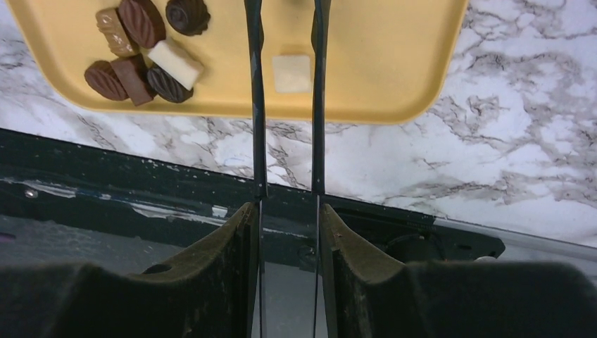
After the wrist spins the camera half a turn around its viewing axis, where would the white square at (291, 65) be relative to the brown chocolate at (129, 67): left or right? left
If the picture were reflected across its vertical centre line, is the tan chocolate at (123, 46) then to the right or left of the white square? right
